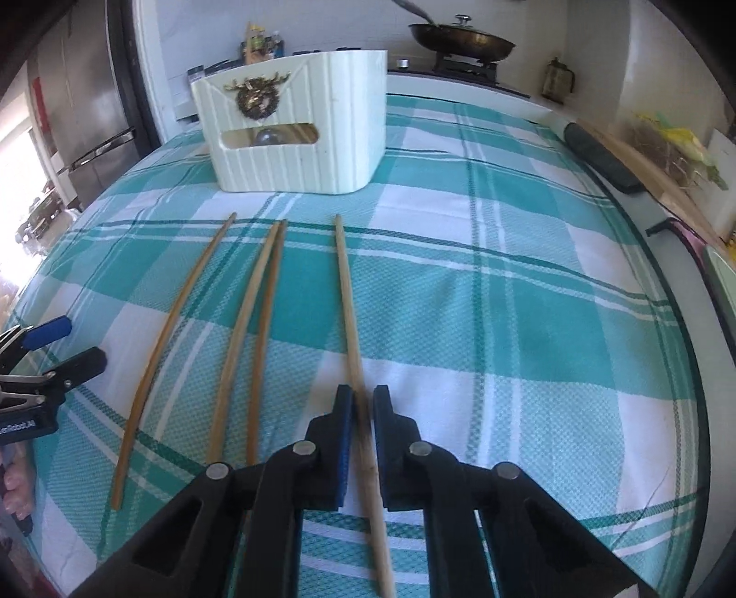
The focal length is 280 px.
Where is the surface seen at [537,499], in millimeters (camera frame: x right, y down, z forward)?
(45, 46, 51)

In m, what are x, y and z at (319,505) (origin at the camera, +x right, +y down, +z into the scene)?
(-0.011, 0.050, 0.063)

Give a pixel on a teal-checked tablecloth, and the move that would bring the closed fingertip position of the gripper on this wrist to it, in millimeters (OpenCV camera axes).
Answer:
[528, 322], offset (98, -34, 19)

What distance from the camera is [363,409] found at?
0.405 ft

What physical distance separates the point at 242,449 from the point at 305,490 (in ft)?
0.211

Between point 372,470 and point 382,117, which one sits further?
point 382,117

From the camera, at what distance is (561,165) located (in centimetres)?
30.1

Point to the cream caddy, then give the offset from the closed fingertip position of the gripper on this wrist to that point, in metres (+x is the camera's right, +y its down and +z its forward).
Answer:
(299, 124), offset (-0.050, -0.187, 0.049)

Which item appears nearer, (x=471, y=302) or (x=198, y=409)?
(x=198, y=409)

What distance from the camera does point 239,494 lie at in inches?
2.42

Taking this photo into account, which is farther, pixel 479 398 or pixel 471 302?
pixel 471 302

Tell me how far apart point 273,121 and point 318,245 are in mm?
112

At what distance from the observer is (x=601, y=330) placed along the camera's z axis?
14.2cm

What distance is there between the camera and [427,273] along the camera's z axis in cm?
17.2

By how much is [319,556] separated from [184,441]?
8.4 centimetres

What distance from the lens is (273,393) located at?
0.128m

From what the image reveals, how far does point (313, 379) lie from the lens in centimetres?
13.2

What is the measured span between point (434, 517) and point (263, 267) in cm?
16.6

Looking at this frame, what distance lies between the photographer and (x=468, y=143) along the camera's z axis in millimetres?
312
